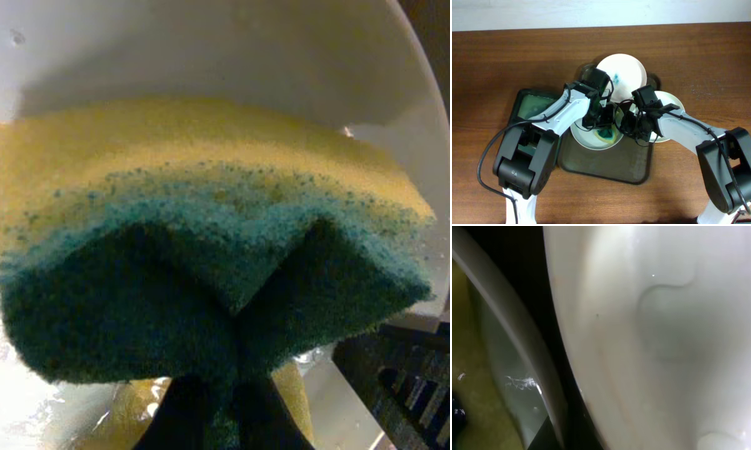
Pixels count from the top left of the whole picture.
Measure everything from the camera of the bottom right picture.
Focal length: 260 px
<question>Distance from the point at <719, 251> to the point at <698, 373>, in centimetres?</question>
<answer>~3.1 centimetres</answer>
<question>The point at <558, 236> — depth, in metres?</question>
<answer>~0.066 metres</answer>
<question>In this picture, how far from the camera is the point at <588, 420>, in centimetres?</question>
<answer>~8.1 centimetres</answer>
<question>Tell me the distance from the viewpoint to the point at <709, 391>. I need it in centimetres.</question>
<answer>~7.4 centimetres</answer>
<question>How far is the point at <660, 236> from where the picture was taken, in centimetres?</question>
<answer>~6.3 centimetres</answer>
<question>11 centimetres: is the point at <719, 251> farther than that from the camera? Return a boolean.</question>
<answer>False</answer>
